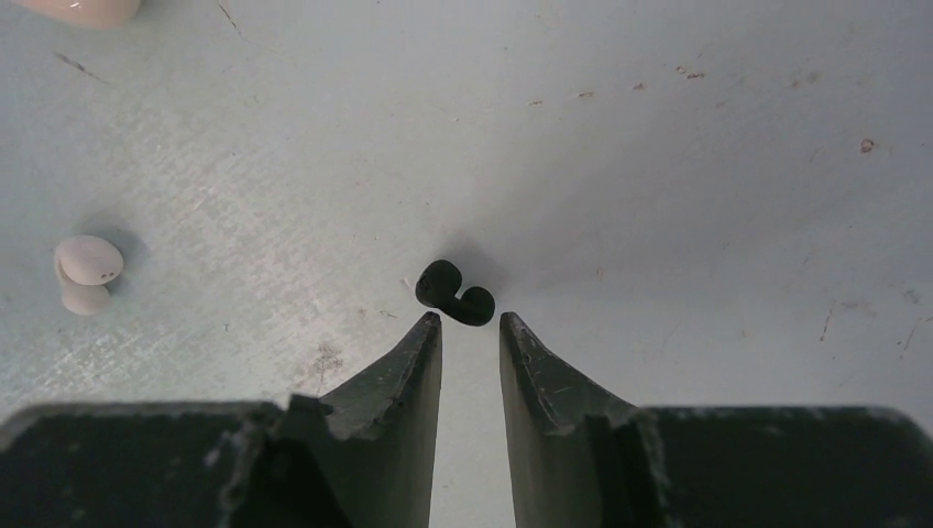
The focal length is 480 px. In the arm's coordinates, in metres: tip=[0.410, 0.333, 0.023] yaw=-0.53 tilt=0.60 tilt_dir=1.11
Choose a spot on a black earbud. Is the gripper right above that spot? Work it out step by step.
Black earbud: pixel (471, 308)
Going straight down, the gripper lands at: (469, 313)
Error right in the image: about 0.000 m
Error up in the image: about 0.001 m
Image right, in the arm's axes = (cos(yaw), sin(yaw)) = (cos(-0.53), sin(-0.53)) = (0.863, -0.506)
Image up, in the arm's axes = (-sin(yaw), cos(yaw)) = (0.506, 0.863)
Move = error right * image right + error up * image up = 0.000 * (0.863, -0.506) + 0.001 * (0.506, 0.863) = (0.001, 0.001) m
Goal = tip + move = (0.410, 0.333) + (0.001, 0.001) = (0.411, 0.334) m
Distance to move = sqrt(0.001^2 + 0.001^2) = 0.001 m
Lined up (within 0.02 m)? 0.001 < 0.02, so yes
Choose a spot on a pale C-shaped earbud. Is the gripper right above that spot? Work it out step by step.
Pale C-shaped earbud: pixel (88, 259)
Going straight down, the gripper lands at: (469, 313)
Error right in the image: about -0.125 m
Error up in the image: about 0.019 m
Image right, in the arm's axes = (cos(yaw), sin(yaw)) = (cos(-0.53), sin(-0.53)) = (0.863, -0.506)
Image up, in the arm's axes = (-sin(yaw), cos(yaw)) = (0.506, 0.863)
Move = error right * image right + error up * image up = -0.125 * (0.863, -0.506) + 0.019 * (0.506, 0.863) = (-0.098, 0.080) m
Goal = tip + move = (0.410, 0.333) + (-0.098, 0.080) = (0.312, 0.413) m
Distance to move = sqrt((-0.098)^2 + 0.080^2) = 0.127 m
Lined up (within 0.02 m)? 0.127 >= 0.02, so no
